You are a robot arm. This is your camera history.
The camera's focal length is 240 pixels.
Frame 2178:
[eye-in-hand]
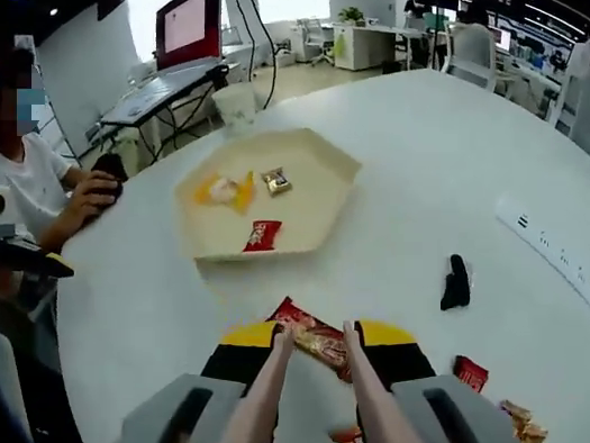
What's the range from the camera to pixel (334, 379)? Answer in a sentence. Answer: Its depth is about 14.5 centimeters.
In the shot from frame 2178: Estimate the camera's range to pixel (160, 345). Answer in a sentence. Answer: I'd say 17.3 centimeters.
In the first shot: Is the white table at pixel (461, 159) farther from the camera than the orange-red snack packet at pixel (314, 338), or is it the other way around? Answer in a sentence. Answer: My answer is the white table.
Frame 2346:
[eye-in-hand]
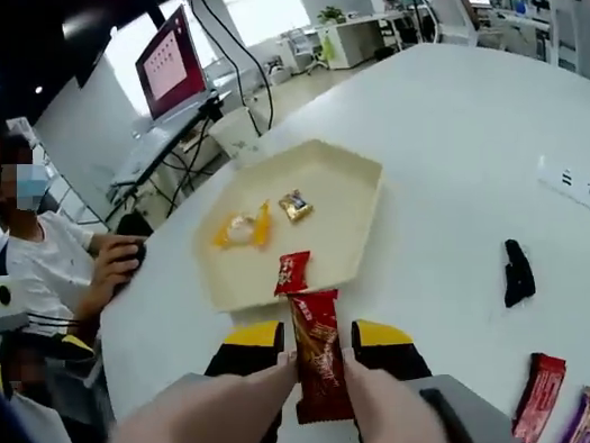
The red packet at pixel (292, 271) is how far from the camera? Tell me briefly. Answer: Around 19.0 centimeters.
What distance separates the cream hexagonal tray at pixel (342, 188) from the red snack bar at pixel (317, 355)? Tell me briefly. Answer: 17.9 centimeters
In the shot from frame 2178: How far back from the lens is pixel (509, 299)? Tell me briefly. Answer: Somewhere near 14.6 centimeters.
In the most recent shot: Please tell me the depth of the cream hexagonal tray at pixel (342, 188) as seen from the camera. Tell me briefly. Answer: 24.7 centimeters.
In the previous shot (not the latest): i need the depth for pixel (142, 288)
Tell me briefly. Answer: Approximately 21.6 centimeters.
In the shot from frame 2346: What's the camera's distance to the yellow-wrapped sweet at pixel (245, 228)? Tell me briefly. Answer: Depth: 24.8 centimeters.
